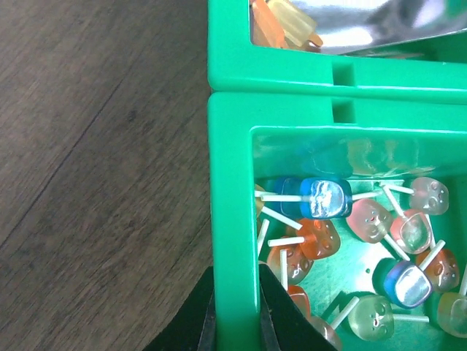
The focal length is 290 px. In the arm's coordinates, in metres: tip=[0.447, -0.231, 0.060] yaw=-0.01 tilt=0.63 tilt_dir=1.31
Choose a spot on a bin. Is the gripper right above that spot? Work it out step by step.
Bin: pixel (266, 137)
Where the gripper would land: (238, 282)
Offset right in the image ≈ 0.003 m
Offset up in the image ≈ 0.041 m
Image right, in the arm's axes = (cos(yaw), sin(yaw)) = (cos(-0.01), sin(-0.01)) = (1.000, -0.010)
Image up, in the arm's axes = (-sin(yaw), cos(yaw)) = (0.010, 1.000)
Move = offset right * image right + offset up * image up = 0.003 * (1.000, -0.010) + 0.041 * (0.010, 1.000) = (0.003, 0.041) m
New position = tip + move = (0.447, -0.231) + (0.003, 0.041) = (0.450, -0.190) m
Length of the move = sqrt(0.003^2 + 0.041^2) = 0.041 m
Lined up (within 0.02 m)? 0.041 >= 0.02, so no
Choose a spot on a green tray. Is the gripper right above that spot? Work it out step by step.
Green tray: pixel (241, 66)
Where the gripper would land: (238, 282)
Offset right in the image ≈ -0.005 m
Offset up in the image ≈ 0.057 m
Image right, in the arm's axes = (cos(yaw), sin(yaw)) = (cos(-0.01), sin(-0.01)) = (1.000, -0.010)
Image up, in the arm's axes = (-sin(yaw), cos(yaw)) = (0.010, 1.000)
Move = offset right * image right + offset up * image up = -0.005 * (1.000, -0.010) + 0.057 * (0.010, 1.000) = (-0.004, 0.057) m
New position = tip + move = (0.447, -0.231) + (-0.004, 0.057) = (0.443, -0.174) m
Length of the move = sqrt((-0.004)^2 + 0.057^2) = 0.057 m
Lined up (within 0.02 m)? 0.057 >= 0.02, so no
